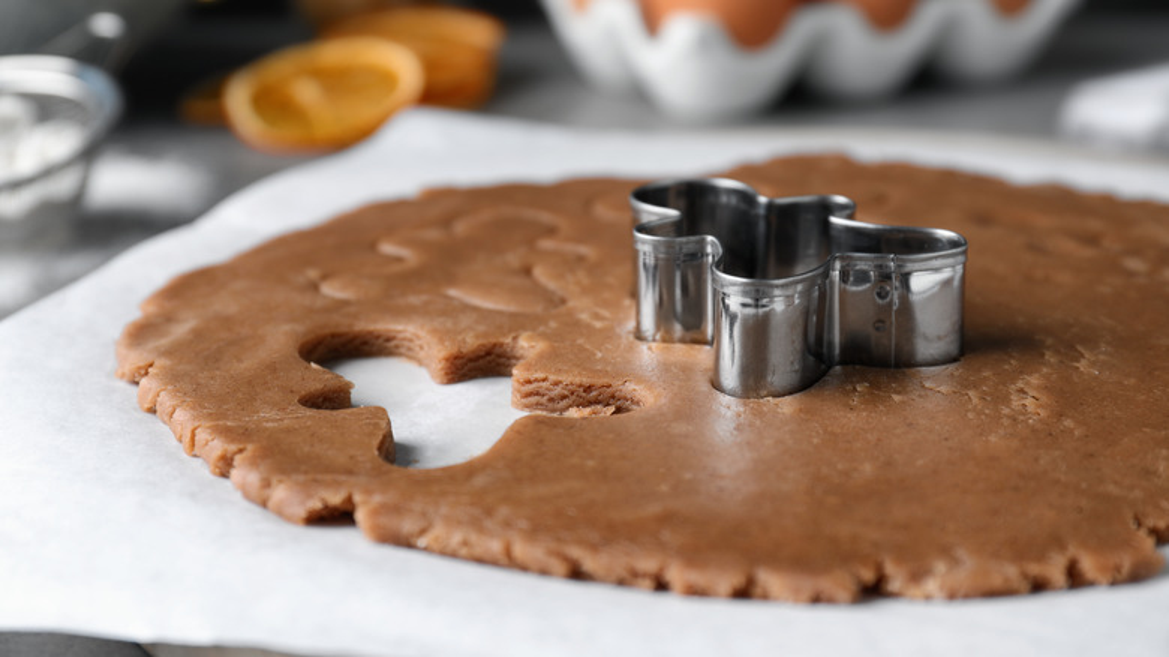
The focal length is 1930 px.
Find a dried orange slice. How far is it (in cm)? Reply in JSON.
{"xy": [321, 93], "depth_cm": 66.0}
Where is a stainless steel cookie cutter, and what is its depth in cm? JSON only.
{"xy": [792, 284], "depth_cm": 39.5}
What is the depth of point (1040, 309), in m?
0.444
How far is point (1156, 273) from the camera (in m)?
0.466
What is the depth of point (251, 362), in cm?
42.6
